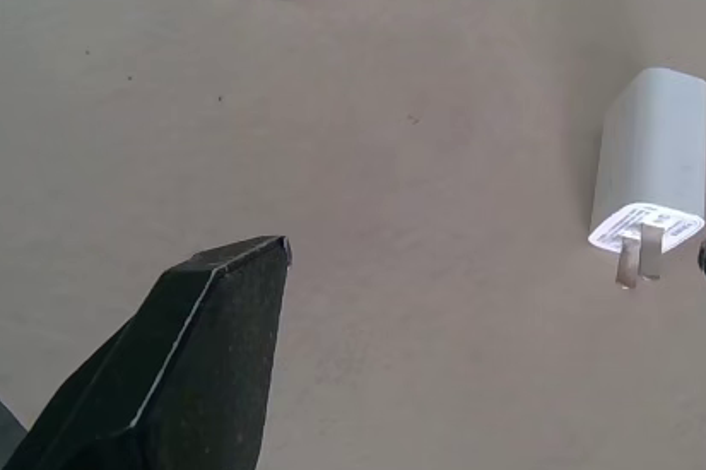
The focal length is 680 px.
Prompt: Quick question, how long is the boxy white charger at (650, 183)?
Response: 6.6 centimetres

Prompt: Grasp planning: width of the boxy white charger at (650, 183)?
Response: 3.6 centimetres

